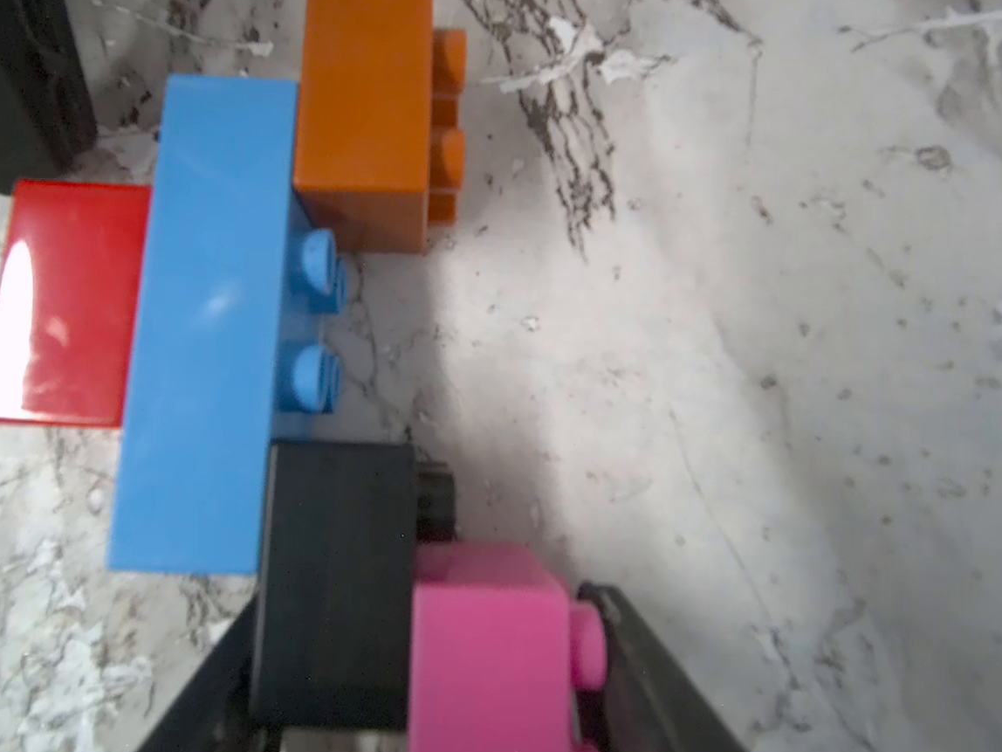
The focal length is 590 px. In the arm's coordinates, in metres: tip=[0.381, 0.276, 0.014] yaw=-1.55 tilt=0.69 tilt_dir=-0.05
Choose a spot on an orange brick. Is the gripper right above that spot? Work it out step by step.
Orange brick: at (408, 193)
Going straight down, the gripper lands at: (424, 628)
Offset right in the image ≈ -0.005 m
Offset up in the image ≈ 0.059 m
Image right, in the arm's axes = (cos(yaw), sin(yaw)) = (cos(-1.55), sin(-1.55)) = (0.021, -1.000)
Image up, in the arm's axes = (-sin(yaw), cos(yaw)) = (1.000, 0.021)
Move = offset right × image right + offset up × image up = -0.005 × (0.021, -1.000) + 0.059 × (1.000, 0.021) = (0.059, 0.006) m
New position = tip + move = (0.381, 0.276) + (0.059, 0.006) = (0.440, 0.282) m
Length of the move = √(0.059² + 0.006²) = 0.059 m
Lined up (within 0.02 m)? 0.059 ≥ 0.02, so no
